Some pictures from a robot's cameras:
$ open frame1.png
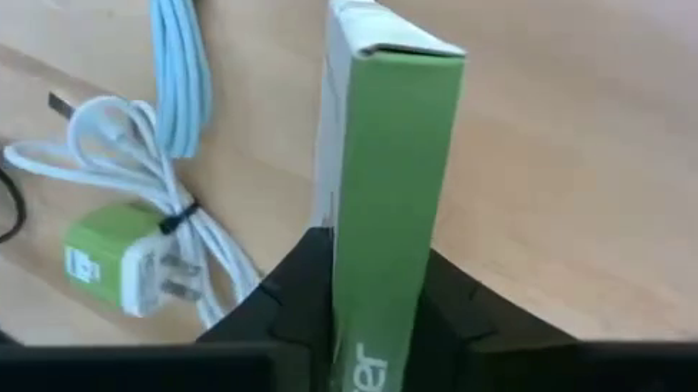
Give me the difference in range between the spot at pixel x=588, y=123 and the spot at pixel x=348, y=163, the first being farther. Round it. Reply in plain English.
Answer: Behind the spot at pixel x=348, y=163, at a greater camera distance, sits the spot at pixel x=588, y=123, by 7 centimetres.
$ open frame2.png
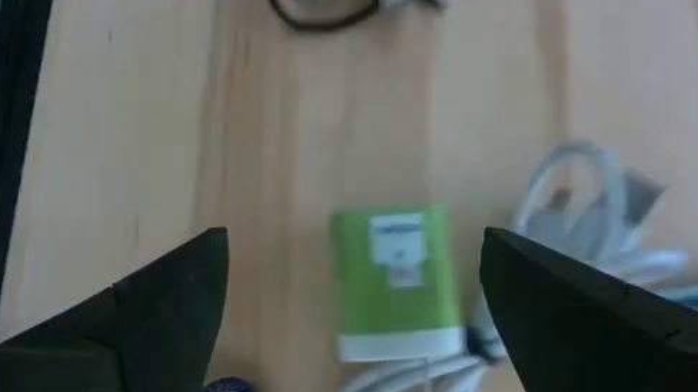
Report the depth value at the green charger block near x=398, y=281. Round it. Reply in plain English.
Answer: From where the picture was taken, the green charger block near x=398, y=281 is about 12 centimetres away.
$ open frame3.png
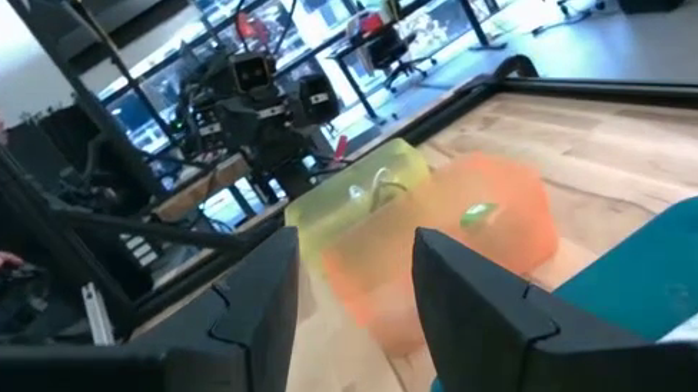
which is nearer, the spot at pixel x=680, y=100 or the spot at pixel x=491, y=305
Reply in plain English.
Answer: Between the spot at pixel x=680, y=100 and the spot at pixel x=491, y=305, the one that comes first in depth is the spot at pixel x=491, y=305.
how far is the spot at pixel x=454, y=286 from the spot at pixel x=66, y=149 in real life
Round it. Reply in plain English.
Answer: The 3D distance between the spot at pixel x=66, y=149 and the spot at pixel x=454, y=286 comes to 333 centimetres.
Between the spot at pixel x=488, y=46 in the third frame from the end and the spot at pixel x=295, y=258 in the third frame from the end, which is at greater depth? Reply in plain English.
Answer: Measured from the camera, the farther of the spot at pixel x=488, y=46 in the third frame from the end and the spot at pixel x=295, y=258 in the third frame from the end is the spot at pixel x=488, y=46 in the third frame from the end.
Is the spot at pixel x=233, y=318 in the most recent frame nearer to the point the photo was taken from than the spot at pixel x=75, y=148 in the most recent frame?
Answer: yes
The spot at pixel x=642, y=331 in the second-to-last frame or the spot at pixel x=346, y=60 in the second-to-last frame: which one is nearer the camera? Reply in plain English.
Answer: Between the spot at pixel x=642, y=331 in the second-to-last frame and the spot at pixel x=346, y=60 in the second-to-last frame, the one closer to the camera is the spot at pixel x=642, y=331 in the second-to-last frame.
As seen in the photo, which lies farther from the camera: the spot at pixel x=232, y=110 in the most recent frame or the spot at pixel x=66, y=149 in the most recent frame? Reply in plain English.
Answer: Of the spot at pixel x=232, y=110 in the most recent frame and the spot at pixel x=66, y=149 in the most recent frame, the one sitting further away is the spot at pixel x=66, y=149 in the most recent frame.
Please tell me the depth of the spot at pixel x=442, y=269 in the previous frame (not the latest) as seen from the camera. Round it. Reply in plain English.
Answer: The distance between the lens and the spot at pixel x=442, y=269 in the previous frame (not the latest) is 12 centimetres.
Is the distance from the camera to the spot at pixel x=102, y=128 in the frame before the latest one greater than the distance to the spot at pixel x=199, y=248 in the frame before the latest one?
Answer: yes
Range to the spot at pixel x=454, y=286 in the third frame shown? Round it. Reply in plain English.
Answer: The camera sees the spot at pixel x=454, y=286 in the third frame shown at a depth of 8 centimetres.
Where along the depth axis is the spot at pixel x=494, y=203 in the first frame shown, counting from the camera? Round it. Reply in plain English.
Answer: From the lens, the spot at pixel x=494, y=203 in the first frame shown is about 14 centimetres away.
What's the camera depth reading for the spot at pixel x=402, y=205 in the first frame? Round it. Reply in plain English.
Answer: The spot at pixel x=402, y=205 in the first frame lies at roughly 7 centimetres from the camera.
